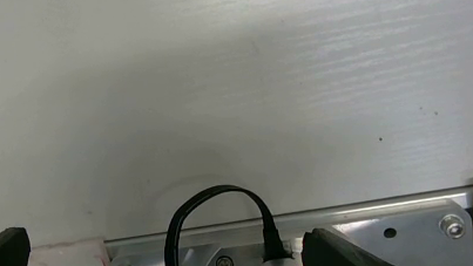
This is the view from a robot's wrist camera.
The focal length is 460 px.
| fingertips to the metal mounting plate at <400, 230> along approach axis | 0.049 m |
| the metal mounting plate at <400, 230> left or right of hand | Right |
